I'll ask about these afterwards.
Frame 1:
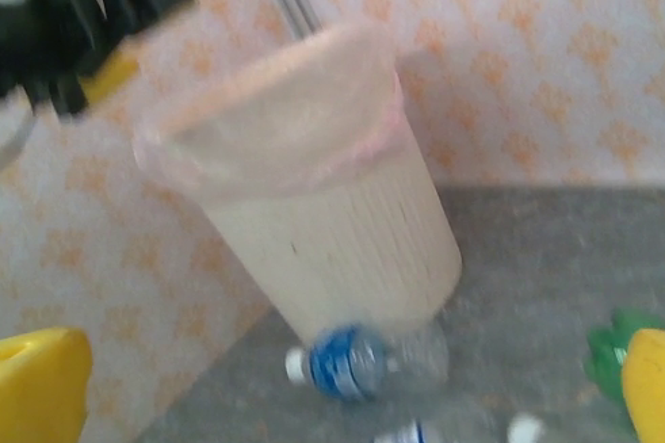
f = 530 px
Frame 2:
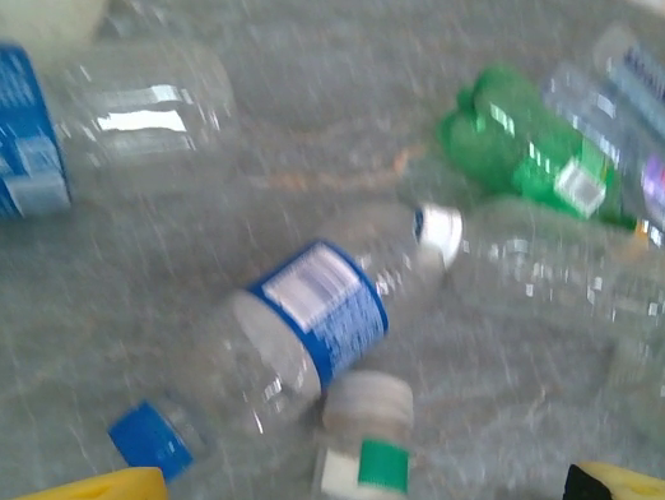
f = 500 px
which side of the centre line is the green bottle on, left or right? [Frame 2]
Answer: right
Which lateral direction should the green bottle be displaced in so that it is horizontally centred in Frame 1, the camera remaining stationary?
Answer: left
